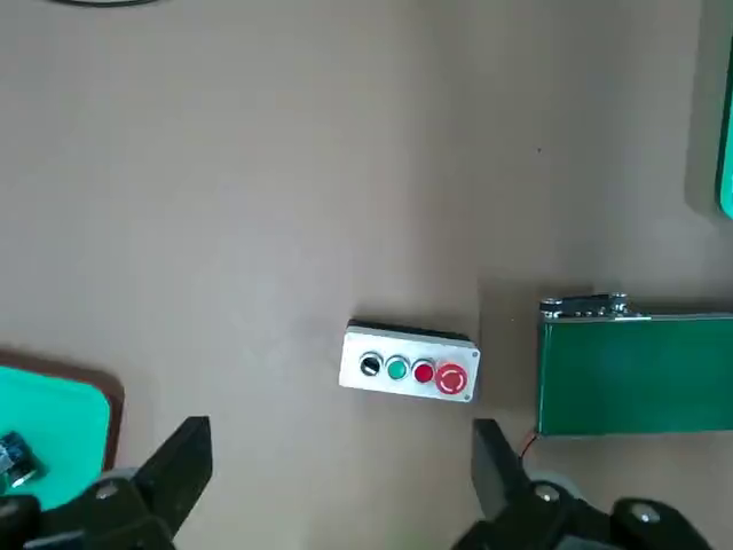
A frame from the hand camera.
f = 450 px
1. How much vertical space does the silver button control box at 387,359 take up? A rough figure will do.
Its top is 9 centimetres up.
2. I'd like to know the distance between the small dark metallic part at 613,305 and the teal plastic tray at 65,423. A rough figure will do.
77 centimetres or so.
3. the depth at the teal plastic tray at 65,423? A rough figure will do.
Looks like 63 centimetres.
